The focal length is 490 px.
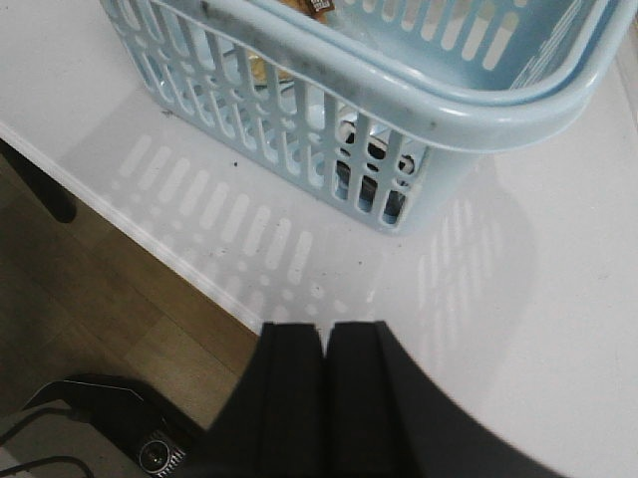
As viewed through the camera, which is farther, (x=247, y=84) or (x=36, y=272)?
(x=36, y=272)

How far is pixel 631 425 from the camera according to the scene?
0.32 metres

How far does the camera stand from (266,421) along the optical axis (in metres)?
0.08

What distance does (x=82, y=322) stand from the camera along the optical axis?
112.5cm

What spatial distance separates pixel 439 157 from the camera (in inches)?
9.39

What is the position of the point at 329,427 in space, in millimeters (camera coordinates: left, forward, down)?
(-2, 81, 33)

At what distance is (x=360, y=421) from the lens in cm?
8.1

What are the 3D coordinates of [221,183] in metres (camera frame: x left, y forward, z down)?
(0.073, 0.382, -0.034)

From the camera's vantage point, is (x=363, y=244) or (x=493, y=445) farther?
(x=363, y=244)

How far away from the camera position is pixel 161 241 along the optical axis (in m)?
0.36

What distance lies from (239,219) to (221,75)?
0.376 feet

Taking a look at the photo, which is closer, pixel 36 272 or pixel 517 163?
pixel 517 163

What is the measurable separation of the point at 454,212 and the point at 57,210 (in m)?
1.06

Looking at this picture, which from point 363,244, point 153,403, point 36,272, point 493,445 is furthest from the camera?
point 36,272

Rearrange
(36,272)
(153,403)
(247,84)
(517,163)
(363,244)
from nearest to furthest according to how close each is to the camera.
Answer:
(247,84)
(363,244)
(517,163)
(153,403)
(36,272)

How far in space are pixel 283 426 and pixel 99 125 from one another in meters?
0.38

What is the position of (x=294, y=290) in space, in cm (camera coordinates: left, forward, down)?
(1.5, 34.8, 4.5)

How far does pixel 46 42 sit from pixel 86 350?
840 mm

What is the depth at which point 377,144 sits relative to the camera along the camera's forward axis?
0.27m

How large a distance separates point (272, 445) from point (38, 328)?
4.024ft

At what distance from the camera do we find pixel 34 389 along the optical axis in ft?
3.47

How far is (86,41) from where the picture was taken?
43.7cm

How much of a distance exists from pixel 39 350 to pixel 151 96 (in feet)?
3.00
